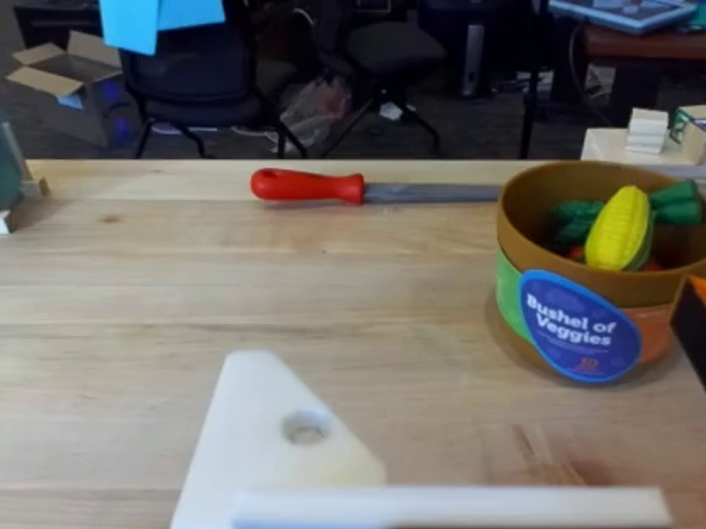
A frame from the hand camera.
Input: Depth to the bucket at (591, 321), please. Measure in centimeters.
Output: 34.9cm.
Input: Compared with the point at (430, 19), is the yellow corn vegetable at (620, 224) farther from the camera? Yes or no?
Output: No.
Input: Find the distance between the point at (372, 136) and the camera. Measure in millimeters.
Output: 2869mm.
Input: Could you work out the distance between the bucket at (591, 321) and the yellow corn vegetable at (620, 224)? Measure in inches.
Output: 2.4in.
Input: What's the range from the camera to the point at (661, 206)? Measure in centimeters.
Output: 38.6cm.
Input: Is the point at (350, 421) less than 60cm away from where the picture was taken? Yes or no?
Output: Yes.
